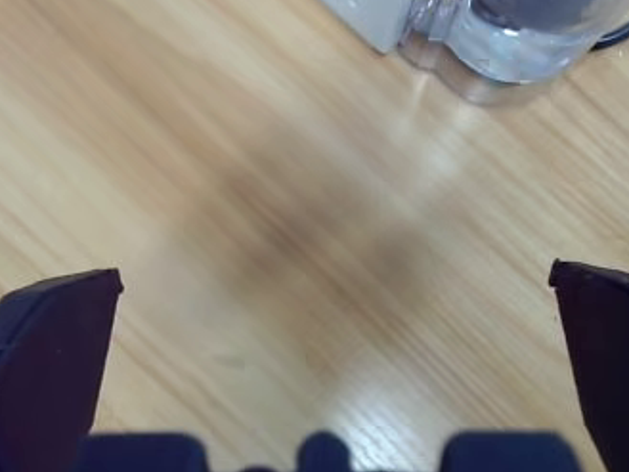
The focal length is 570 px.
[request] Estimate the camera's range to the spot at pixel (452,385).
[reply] Approximately 24.8 centimetres.
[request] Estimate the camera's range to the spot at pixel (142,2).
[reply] Approximately 27.9 centimetres.
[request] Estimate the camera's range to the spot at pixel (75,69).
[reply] Approximately 27.3 centimetres.
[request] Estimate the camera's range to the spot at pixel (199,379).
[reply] Approximately 24.8 centimetres.
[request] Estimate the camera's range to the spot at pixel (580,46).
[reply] Approximately 22.7 centimetres.
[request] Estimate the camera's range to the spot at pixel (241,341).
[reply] Approximately 25.1 centimetres.
